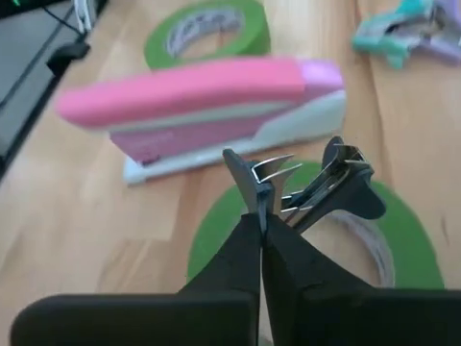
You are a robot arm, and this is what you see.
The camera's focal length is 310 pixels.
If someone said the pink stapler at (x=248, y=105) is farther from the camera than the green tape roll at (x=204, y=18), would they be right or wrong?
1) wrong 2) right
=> 1
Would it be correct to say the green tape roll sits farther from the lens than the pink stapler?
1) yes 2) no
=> 1
